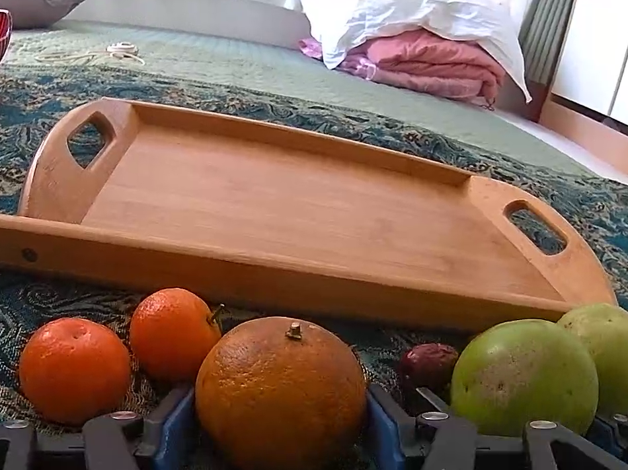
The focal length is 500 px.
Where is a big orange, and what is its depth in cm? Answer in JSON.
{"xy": [279, 393], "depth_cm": 12.1}
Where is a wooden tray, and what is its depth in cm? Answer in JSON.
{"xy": [288, 202], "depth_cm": 32.0}
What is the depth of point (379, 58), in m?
1.321
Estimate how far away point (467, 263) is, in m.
0.306
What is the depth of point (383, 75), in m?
1.331
